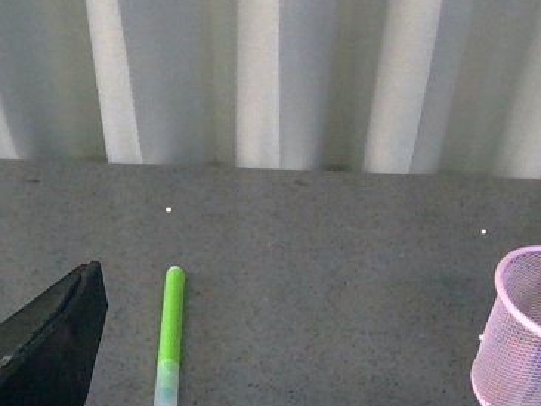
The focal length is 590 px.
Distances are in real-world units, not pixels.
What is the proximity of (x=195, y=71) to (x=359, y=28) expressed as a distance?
0.591 ft

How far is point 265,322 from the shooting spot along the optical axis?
0.473 m

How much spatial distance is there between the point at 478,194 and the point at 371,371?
28.4cm

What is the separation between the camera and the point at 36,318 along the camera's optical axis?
8.4cm

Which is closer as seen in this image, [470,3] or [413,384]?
[413,384]

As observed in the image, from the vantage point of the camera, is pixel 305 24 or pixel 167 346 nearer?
pixel 167 346

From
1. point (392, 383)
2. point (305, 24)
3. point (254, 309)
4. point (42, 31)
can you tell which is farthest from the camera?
point (42, 31)

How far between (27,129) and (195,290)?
0.297 meters

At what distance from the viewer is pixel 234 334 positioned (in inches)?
18.17

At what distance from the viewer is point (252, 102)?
61.8cm

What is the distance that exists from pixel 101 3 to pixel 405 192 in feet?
1.187

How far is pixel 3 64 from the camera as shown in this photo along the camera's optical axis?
1.956ft

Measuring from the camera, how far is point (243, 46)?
23.04 inches

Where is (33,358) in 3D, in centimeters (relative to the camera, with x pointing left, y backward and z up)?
(3.0, -7.8, -2.0)

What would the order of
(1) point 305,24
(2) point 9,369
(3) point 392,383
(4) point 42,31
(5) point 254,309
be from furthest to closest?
(4) point 42,31 → (1) point 305,24 → (5) point 254,309 → (3) point 392,383 → (2) point 9,369

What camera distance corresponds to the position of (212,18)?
0.604 meters

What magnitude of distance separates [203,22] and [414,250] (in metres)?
0.313

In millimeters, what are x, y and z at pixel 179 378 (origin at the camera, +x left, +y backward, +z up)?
(64, -426, -124)

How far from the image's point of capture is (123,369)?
43.1 centimetres

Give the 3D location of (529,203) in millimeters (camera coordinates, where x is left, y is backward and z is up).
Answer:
(-278, -625, 0)

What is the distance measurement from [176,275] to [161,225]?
89 mm

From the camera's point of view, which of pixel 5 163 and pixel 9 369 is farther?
pixel 5 163

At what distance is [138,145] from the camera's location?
25.07 inches
